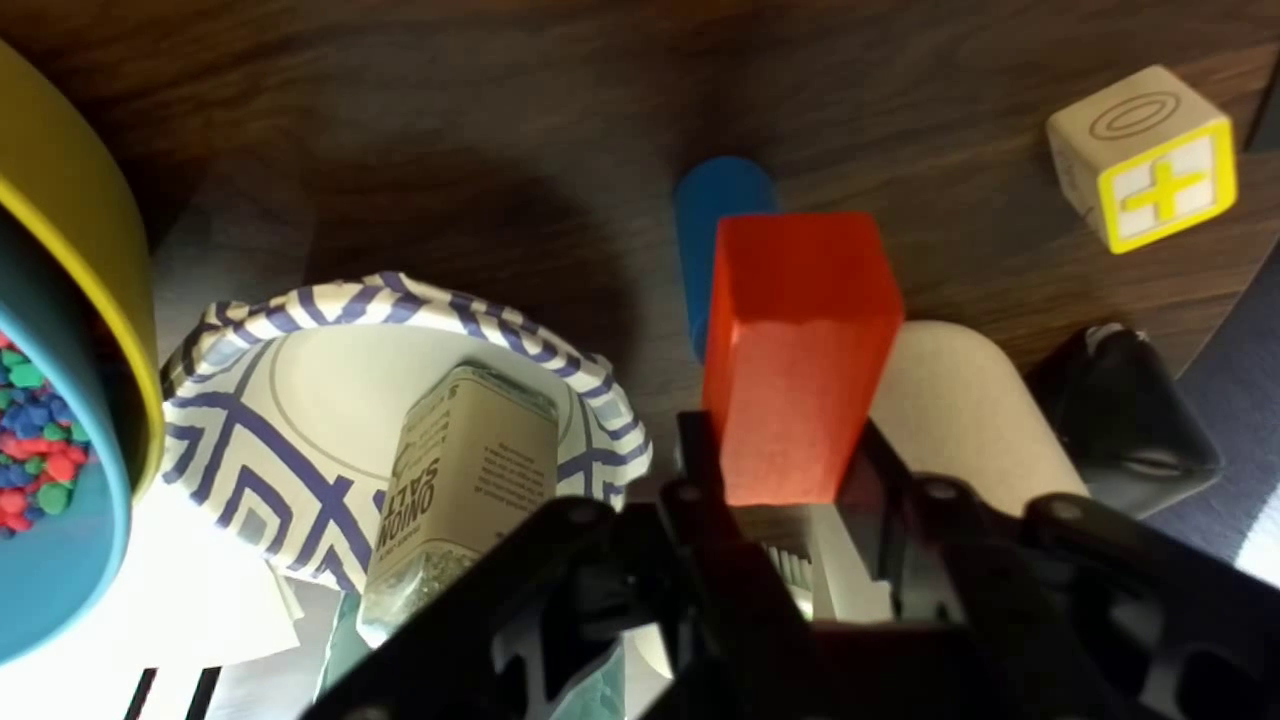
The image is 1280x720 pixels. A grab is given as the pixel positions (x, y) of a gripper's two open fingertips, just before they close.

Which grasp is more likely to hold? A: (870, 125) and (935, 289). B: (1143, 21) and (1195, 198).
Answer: B

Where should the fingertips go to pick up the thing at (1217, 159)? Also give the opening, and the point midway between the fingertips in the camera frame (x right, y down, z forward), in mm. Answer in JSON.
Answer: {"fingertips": [[1017, 190], [1232, 96]], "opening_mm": 51, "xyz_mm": [123, -57, 189]}

